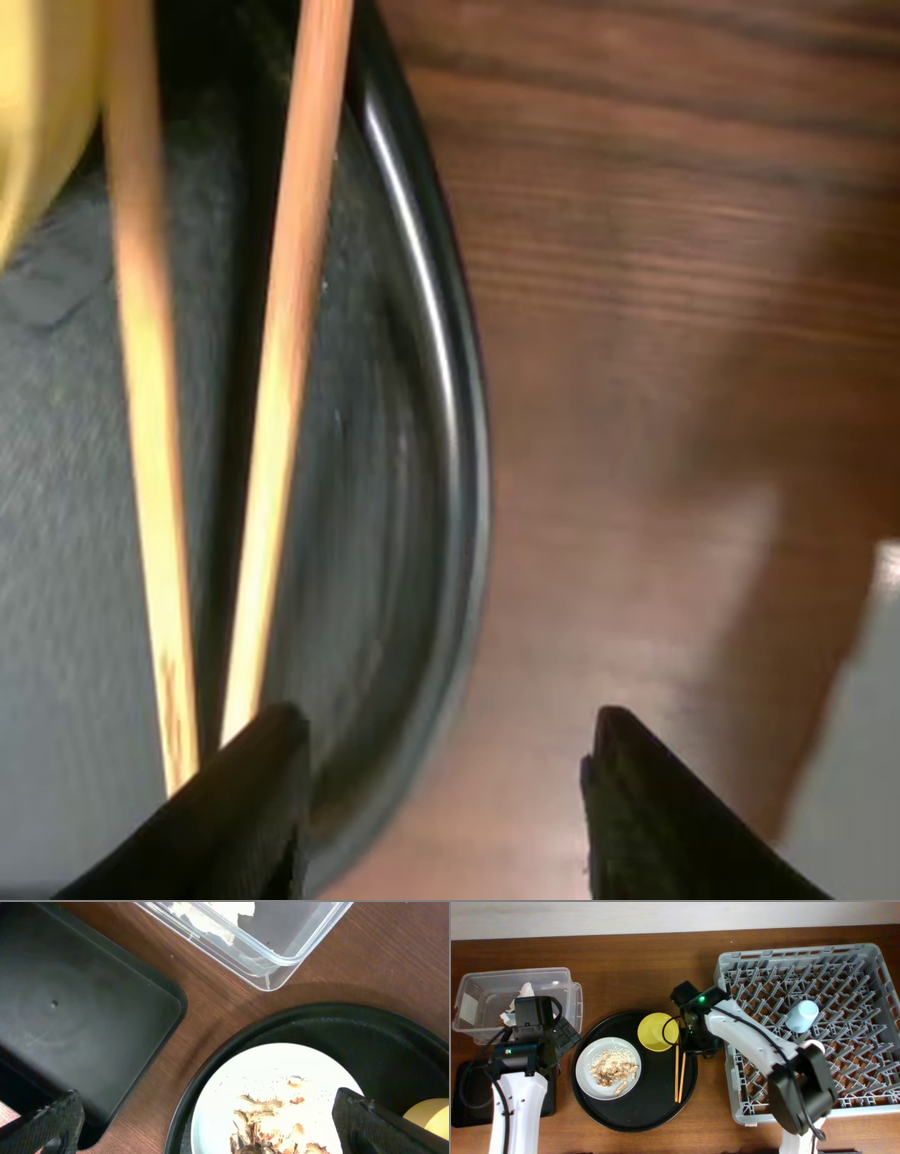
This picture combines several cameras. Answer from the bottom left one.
How far ahead of the fingertips, in the direction they point, is the shallow black rectangular tray seen at column 49, row 1019? Use cm. Round it.
Answer: Approximately 19 cm.
In this image, how far are the gripper's fingertips from the grey-white plate seen at column 274, row 1083? Use cm. Round it.
Answer: Approximately 20 cm.
Before grasping the shallow black rectangular tray seen at column 49, row 1019, should you move the gripper right? Write 1 for yes and 0 for no.
Answer: 0
